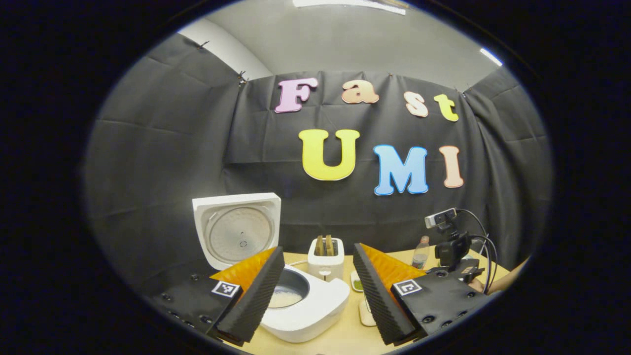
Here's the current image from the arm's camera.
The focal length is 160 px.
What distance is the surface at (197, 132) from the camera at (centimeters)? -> 72.4
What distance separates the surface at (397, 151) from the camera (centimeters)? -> 89.0
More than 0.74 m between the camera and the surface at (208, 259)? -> No
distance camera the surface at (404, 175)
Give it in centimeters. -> 87.6
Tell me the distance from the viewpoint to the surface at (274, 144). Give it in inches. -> 38.3
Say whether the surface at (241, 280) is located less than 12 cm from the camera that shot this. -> Yes
